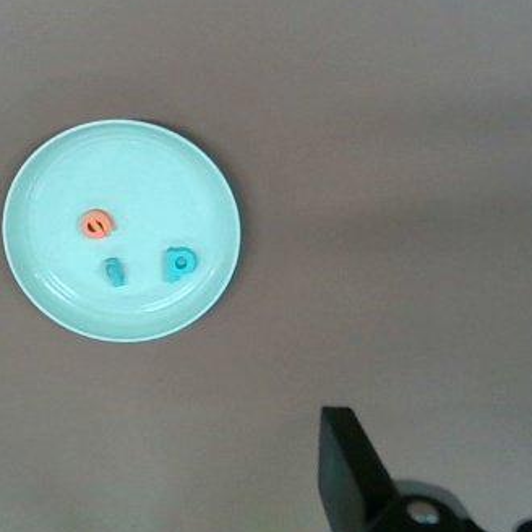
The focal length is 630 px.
With respect to the gripper tips, the lateral displacement of the blue plate seen at column 138, row 283 is 26 millimetres to the left.
For the fingertips to be even with the blue plate seen at column 138, row 283, the arm must advance 391 millimetres.
